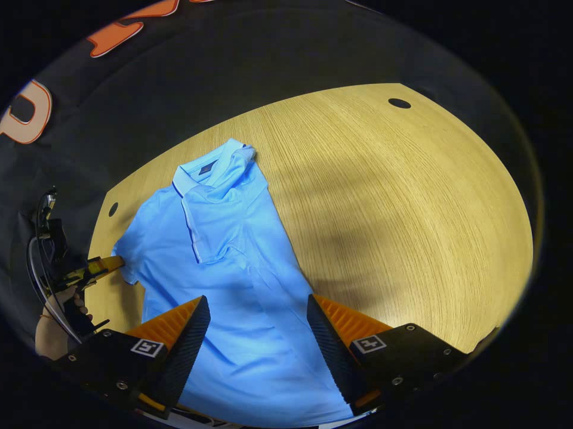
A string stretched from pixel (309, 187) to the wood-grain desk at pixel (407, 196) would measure 14 centimetres.
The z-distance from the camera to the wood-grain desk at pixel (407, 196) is 22 centimetres.
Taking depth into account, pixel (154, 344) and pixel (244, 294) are 15 centimetres apart.
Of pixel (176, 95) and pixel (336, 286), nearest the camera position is pixel (336, 286).
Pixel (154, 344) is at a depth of 5 centimetres.
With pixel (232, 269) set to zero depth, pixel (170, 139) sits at 21 centimetres.
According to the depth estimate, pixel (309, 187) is 27 centimetres from the camera.
